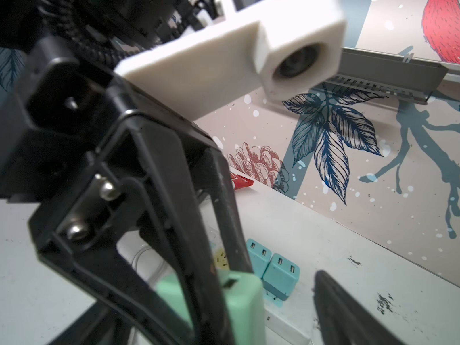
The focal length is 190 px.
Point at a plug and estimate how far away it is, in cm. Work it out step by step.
Position in the image: (282, 273)
Endpoints: (271, 292), (290, 261)
Size in pixels = √((290 − 271)² + (292 − 261)²) = 36 px
Real size ≈ 5.1 cm
Distance from the camera = focal length × real size / size in pixels = 190 × 5.1 / 36 = 26.9 cm
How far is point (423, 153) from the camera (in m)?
0.49
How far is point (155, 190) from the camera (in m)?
0.06
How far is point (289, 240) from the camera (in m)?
0.45
